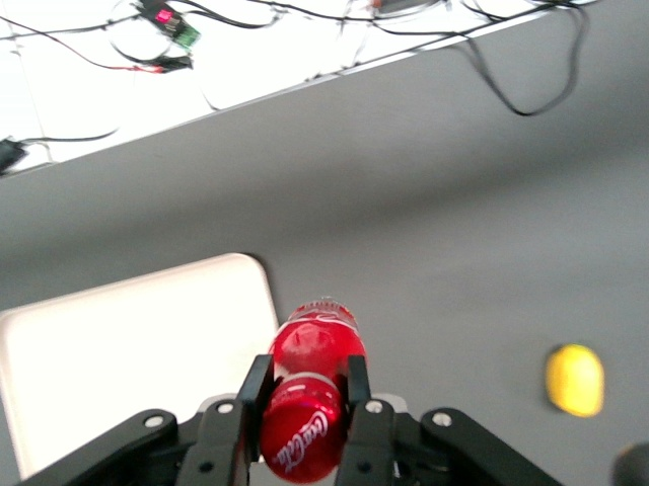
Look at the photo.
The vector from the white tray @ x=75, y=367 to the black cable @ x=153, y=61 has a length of 16 inches.
